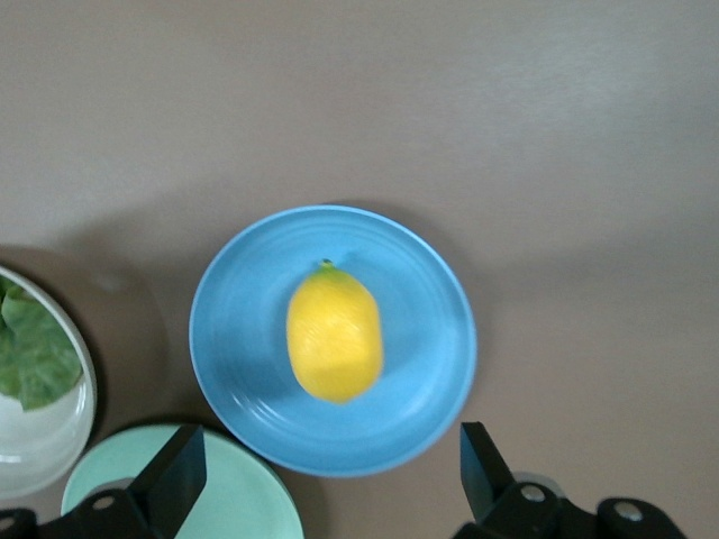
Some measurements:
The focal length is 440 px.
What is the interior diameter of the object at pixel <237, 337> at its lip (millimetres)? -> 189
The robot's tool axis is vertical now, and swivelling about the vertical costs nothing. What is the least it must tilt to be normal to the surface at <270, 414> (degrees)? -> 16
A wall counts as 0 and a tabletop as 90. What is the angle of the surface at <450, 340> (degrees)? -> 67
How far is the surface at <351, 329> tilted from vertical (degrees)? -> 66
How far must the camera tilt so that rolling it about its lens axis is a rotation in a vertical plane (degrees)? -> 77
